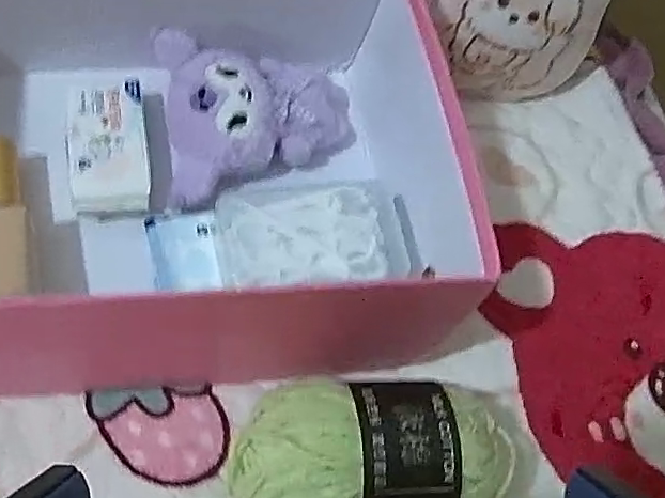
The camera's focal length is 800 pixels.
If the items were listed from top to bottom as they appear in the image, would the blue-and-white sachet at pixel (184,251) come before the purple plush toy?
Answer:
No.
Reading the photo row by row from the top, which of the blue-and-white sachet at pixel (184,251) or the purple plush toy would you reach first?
Answer:
The purple plush toy.
If the two vertical halves of the frame changed places, would the blue-and-white sachet at pixel (184,251) be found to the right of the centre line?
Answer:
Yes.
